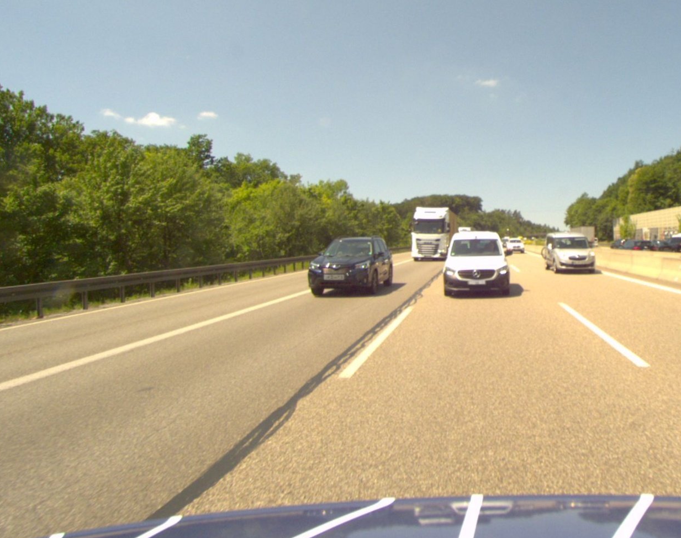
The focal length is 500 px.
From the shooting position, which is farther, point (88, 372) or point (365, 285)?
point (365, 285)

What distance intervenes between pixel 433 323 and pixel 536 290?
21.2ft

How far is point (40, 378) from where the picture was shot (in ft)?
25.8

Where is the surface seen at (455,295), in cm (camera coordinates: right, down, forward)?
(316, 72, 1317)

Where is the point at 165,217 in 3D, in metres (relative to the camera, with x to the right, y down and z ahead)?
(-7.95, -2.59, 27.78)

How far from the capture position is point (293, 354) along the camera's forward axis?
8158 millimetres

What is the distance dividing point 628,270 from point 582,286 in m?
5.46

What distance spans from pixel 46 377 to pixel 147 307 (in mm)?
7406

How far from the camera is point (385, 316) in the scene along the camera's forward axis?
11.2m

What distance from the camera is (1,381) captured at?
309 inches

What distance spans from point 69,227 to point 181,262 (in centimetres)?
747

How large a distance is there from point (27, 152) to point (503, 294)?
44976 mm

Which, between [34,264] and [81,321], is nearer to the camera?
[81,321]

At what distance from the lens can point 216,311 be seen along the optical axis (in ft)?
44.8

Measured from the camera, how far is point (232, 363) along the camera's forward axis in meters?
7.79

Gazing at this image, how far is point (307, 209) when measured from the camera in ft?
142

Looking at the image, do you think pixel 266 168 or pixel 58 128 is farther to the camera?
pixel 266 168

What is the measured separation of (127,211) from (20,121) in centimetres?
2947

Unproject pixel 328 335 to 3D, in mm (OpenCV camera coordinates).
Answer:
(-90, 1189, 9532)

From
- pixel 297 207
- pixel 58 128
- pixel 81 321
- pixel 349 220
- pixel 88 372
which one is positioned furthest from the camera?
pixel 349 220

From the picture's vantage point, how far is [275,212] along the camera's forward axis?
43.6 m

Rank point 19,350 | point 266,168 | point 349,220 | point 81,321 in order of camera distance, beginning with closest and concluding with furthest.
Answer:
point 19,350 < point 81,321 < point 349,220 < point 266,168

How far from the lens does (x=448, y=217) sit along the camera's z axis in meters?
36.7
